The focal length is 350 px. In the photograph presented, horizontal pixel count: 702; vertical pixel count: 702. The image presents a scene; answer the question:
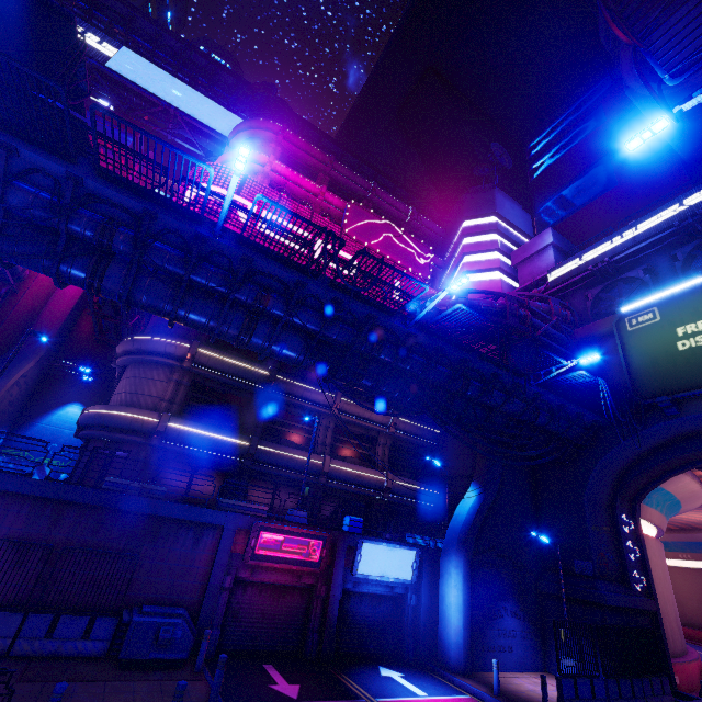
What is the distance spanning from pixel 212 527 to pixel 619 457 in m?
21.4

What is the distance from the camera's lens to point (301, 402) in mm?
24031

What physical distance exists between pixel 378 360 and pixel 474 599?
42.5 feet

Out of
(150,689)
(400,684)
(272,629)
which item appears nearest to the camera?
(150,689)

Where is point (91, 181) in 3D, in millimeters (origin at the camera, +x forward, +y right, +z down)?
(9883, -7304, -4772)

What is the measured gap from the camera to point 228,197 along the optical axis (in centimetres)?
1014

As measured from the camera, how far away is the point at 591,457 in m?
19.9

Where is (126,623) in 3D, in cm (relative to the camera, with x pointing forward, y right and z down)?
(1102, -704, 856)

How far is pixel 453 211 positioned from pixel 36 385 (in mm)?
42956

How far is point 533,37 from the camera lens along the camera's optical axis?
48.0 meters

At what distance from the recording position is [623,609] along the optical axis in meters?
17.3

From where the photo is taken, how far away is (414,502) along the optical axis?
2575 centimetres

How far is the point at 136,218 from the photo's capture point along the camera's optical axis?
11.0 metres

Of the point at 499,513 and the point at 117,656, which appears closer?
the point at 117,656

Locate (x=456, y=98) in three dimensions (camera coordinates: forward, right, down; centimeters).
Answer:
(5303, 1599, -3820)

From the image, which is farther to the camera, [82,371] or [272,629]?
[82,371]

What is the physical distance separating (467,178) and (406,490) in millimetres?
45936

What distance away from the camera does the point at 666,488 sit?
22.7 meters

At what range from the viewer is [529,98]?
5416 centimetres

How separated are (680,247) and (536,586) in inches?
895

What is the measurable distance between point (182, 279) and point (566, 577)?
23575 millimetres

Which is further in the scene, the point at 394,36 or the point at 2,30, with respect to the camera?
the point at 394,36

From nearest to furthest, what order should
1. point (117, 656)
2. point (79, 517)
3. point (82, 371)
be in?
point (117, 656) < point (79, 517) < point (82, 371)
